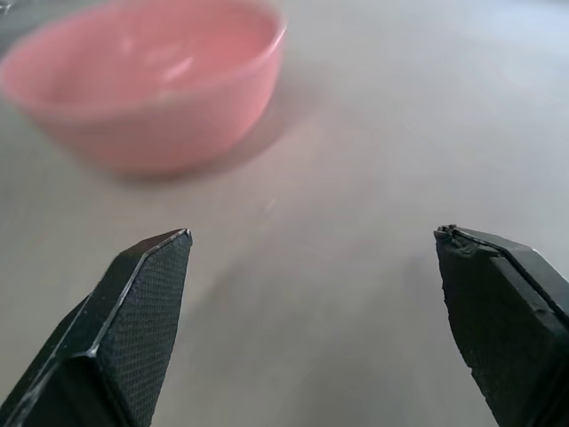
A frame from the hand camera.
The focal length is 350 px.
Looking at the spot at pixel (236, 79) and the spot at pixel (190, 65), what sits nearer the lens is the spot at pixel (236, 79).
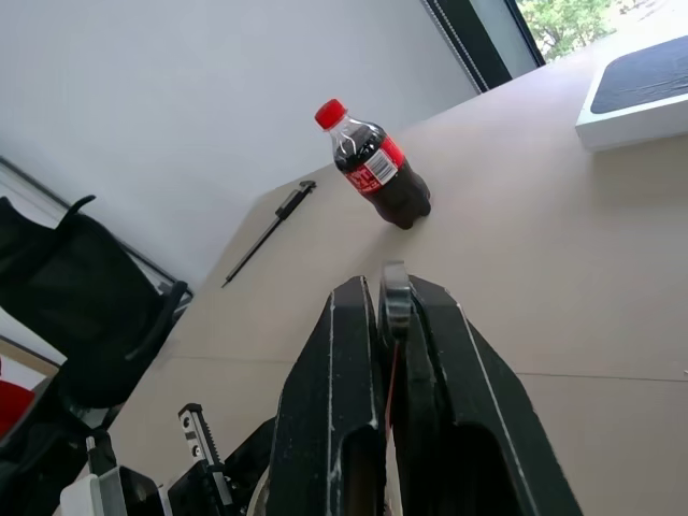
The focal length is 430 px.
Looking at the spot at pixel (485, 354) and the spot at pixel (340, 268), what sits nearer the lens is the spot at pixel (485, 354).
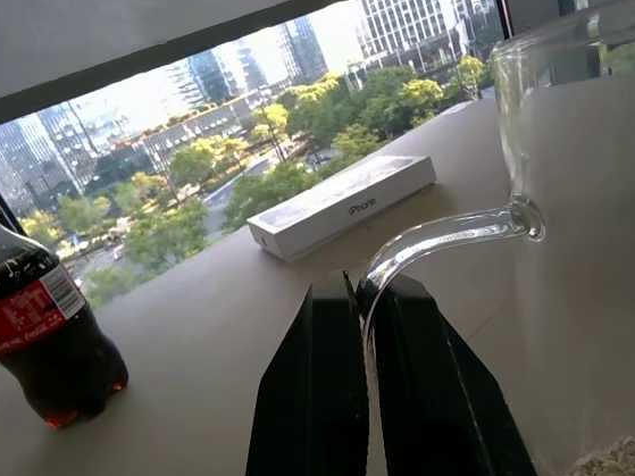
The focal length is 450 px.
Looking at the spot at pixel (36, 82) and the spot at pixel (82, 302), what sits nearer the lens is the spot at pixel (82, 302).
